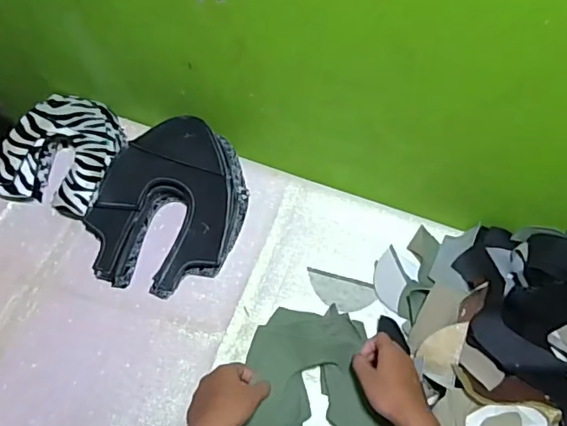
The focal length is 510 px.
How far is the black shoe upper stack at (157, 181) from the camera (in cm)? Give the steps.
Endpoints: (167, 119), (167, 298)
Real span: about 24.7 cm
Span in pixels = 298 - 119 = 179 px
Depth = focal length * real span / span in pixels = 510 * 24.7 / 179 = 70.4 cm
